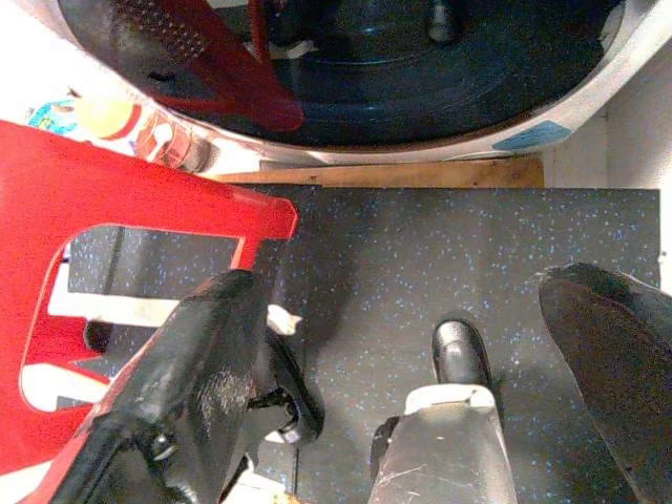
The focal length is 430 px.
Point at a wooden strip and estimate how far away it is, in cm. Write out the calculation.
Location: (511, 172)
Edges: (247, 172), (542, 172)
Apparent span = 542 - 247 = 295 px
Actual span ~ 49.4 cm
Distance = focal length * actual span / apparent span = 430 * 49.4 / 295 = 72.0 cm
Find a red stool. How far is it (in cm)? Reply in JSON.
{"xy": [64, 186], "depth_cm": 32.3}
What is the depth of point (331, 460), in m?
0.642
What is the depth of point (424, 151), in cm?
60.7
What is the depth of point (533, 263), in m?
0.581
